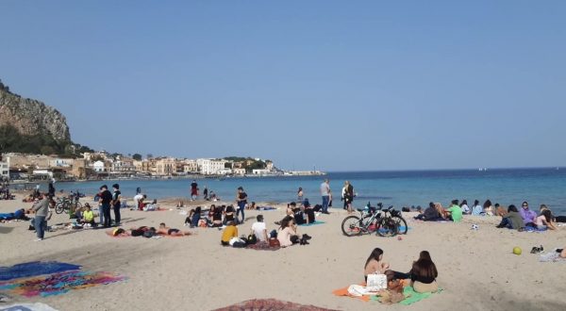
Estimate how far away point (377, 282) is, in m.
8.289
